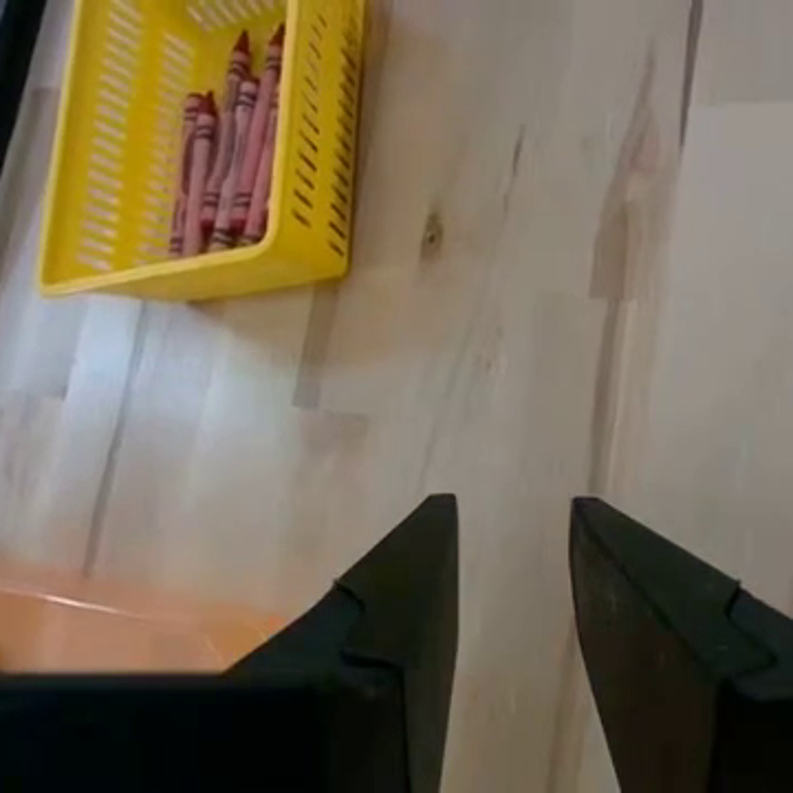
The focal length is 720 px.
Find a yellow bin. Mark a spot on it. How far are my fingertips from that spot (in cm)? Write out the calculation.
Where the fingertips would meet: pixel (517, 527), depth ~ 11.0 cm
Yellow bin: pixel (318, 164), depth ~ 24.6 cm
Ahead = object depth - fingertip depth = 24.6 - 11.0 = 13.6 cm
Right of the fingertips ~ -5.6 cm
Down from the fingertips ~ -10.1 cm
Distance = sqrt(ahead**2 + right**2 + down**2) = sqrt(13.6**2 + (-5.6)**2 + (-10.1)**2) = 17.8 cm
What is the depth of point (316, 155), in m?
0.244
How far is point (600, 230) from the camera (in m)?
0.230
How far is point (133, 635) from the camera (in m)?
0.284
